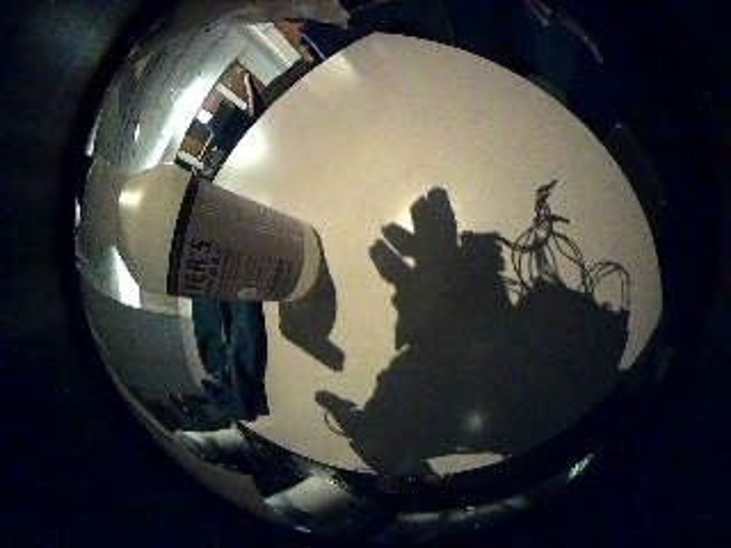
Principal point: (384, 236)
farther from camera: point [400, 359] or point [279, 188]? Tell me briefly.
Probably point [279, 188].
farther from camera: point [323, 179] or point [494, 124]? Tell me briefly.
Probably point [323, 179].
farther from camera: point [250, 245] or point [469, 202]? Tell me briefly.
Probably point [469, 202].
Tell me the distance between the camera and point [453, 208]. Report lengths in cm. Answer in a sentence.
It's roughly 11.8 centimeters from the lens.
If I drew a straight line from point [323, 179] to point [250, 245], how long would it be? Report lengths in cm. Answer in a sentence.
The distance is about 11.6 centimeters.
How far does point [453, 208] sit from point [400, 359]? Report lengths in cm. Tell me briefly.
Around 11.3 centimeters.
